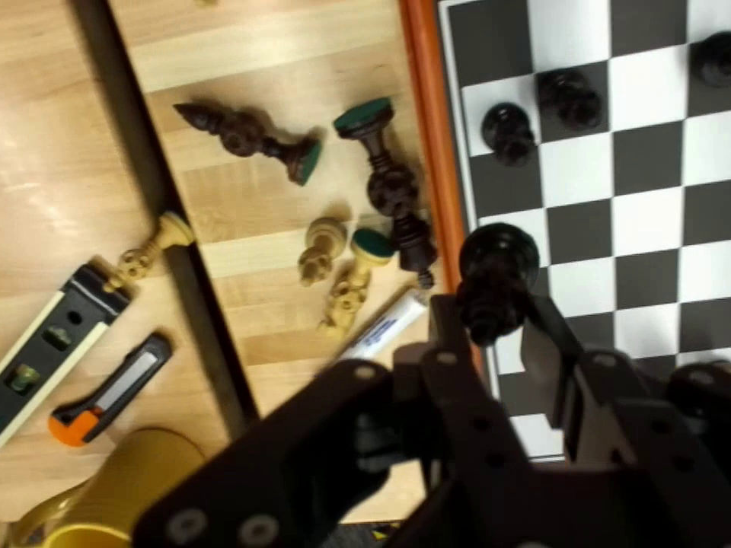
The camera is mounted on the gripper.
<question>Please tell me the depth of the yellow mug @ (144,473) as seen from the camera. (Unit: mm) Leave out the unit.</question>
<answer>440</answer>
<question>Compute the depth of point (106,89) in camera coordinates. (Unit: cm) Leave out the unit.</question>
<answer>36.4</answer>
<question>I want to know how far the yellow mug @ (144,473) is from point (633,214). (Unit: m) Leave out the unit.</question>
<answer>0.398</answer>
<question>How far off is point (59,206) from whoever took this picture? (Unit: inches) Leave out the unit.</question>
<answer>15.7</answer>
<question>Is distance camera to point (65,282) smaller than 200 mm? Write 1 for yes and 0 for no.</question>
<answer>0</answer>
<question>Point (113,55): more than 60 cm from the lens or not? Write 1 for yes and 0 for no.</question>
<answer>0</answer>
